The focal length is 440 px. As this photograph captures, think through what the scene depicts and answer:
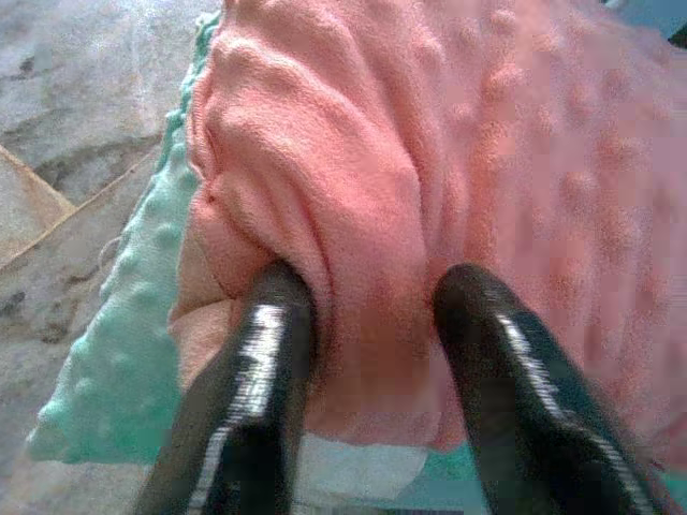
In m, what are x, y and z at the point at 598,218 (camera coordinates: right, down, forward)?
(0.071, -0.012, 0.120)

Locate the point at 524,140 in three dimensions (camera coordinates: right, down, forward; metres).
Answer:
(0.050, -0.034, 0.119)

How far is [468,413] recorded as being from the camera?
0.264 ft

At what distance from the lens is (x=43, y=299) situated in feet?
1.504

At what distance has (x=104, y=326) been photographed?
0.607 feet

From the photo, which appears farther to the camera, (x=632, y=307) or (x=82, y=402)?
(x=82, y=402)

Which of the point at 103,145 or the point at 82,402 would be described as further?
the point at 103,145

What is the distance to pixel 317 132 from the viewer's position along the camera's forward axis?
0.311ft

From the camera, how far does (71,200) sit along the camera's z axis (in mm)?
496

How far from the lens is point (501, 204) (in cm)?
11.3

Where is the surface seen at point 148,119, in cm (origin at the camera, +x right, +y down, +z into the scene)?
(-25.6, -18.5, 56.4)

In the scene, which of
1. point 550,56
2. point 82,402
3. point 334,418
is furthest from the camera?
point 82,402

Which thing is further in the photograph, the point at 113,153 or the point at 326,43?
the point at 113,153

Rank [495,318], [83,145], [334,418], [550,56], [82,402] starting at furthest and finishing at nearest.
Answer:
[83,145], [82,402], [550,56], [334,418], [495,318]

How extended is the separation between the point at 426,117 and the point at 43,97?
57.9cm

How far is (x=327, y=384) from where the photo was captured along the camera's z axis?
9.7 cm

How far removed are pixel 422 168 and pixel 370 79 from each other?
2.5 cm

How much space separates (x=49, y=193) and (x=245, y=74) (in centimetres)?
49.0

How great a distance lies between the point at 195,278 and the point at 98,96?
556mm

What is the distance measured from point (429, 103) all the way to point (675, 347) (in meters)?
0.095

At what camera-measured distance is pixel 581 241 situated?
11.7 centimetres

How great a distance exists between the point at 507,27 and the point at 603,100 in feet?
0.125

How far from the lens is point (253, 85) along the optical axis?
0.105 metres
